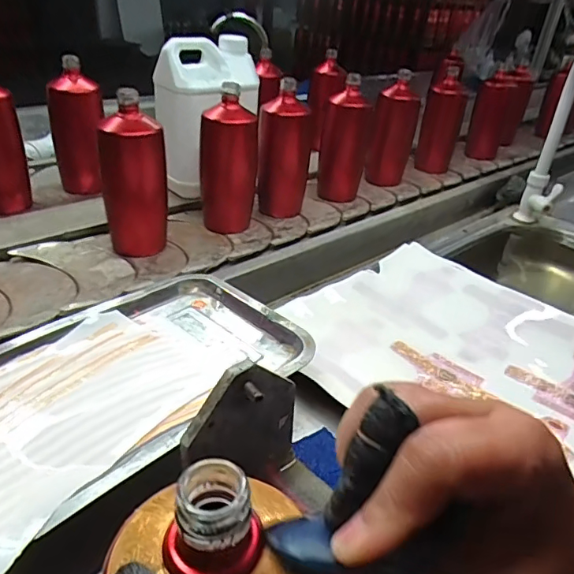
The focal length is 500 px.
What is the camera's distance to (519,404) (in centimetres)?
51.0

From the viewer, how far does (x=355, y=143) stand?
106.6 cm

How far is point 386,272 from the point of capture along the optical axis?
0.708 metres

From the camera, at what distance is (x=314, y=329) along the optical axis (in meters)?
0.574

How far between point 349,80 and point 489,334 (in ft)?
1.659

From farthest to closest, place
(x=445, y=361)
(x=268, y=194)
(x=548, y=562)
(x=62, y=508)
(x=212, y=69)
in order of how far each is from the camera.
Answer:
(x=268, y=194)
(x=212, y=69)
(x=445, y=361)
(x=62, y=508)
(x=548, y=562)

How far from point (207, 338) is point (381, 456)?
34.7 centimetres

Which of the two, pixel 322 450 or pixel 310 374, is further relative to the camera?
pixel 310 374

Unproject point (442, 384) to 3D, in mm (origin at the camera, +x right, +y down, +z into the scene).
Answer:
(163, 102, 527)

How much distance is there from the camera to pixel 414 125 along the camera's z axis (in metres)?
1.092

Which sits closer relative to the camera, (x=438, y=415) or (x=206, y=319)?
(x=438, y=415)

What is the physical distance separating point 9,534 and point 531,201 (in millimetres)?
948

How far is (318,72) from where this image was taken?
3.726 feet

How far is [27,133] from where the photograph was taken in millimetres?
1228

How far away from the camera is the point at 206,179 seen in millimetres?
750

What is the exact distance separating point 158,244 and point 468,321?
43.1cm

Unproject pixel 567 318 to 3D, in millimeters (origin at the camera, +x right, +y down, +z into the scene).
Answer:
(336, 38, 606)

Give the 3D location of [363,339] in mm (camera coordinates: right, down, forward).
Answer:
(88, 60, 580)

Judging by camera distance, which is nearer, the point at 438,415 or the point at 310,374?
the point at 438,415

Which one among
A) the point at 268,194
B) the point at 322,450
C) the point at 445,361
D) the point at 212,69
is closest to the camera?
the point at 322,450

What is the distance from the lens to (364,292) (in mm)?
672

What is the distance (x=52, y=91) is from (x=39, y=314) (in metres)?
0.440

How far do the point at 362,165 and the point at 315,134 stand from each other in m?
0.148
